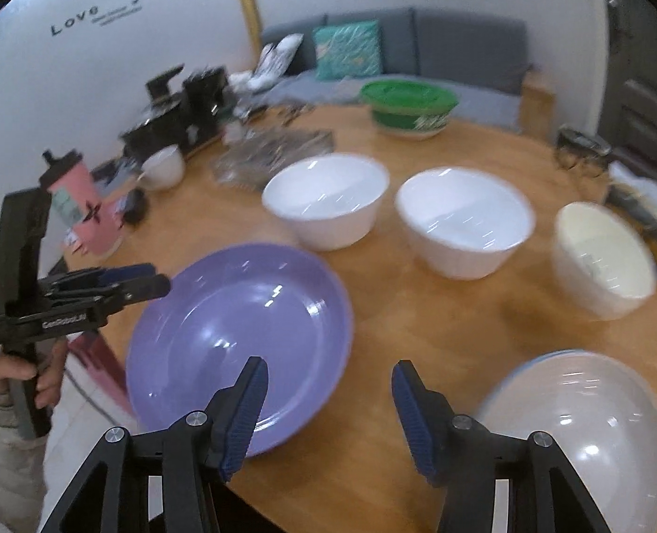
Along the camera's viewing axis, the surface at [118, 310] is 0.17 meters out.
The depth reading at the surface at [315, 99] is 1.20 meters.
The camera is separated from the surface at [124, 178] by 1.01 meters.
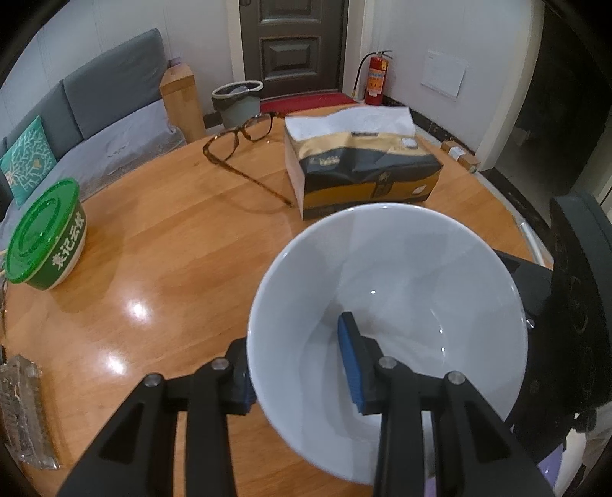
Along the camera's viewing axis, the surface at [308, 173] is 0.19 meters out.
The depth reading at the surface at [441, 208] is 0.26 meters.
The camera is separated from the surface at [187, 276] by 0.20 meters.
